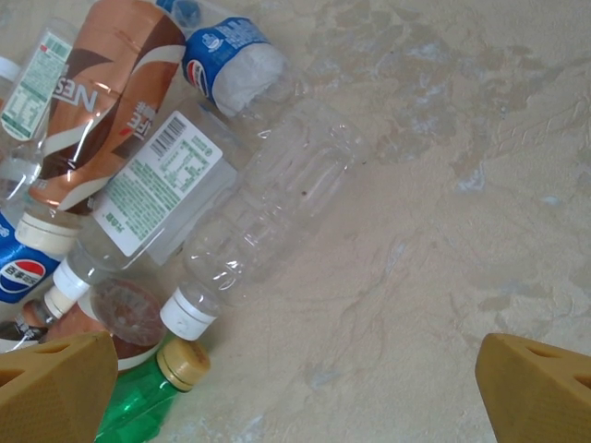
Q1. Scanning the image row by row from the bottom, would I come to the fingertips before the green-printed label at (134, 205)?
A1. Yep.

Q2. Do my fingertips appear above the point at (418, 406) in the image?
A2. Yep.

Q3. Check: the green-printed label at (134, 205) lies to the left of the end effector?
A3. Yep.

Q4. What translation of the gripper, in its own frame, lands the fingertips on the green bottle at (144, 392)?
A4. 8.9 centimetres left, 11.3 centimetres down and 7.3 centimetres forward.

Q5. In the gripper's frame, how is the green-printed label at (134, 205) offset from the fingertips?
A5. 10.9 centimetres left, 2.8 centimetres down and 15.0 centimetres forward.

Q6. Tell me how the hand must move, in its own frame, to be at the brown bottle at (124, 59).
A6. 10.1 centimetres left, 6.1 centimetres up and 16.0 centimetres forward.

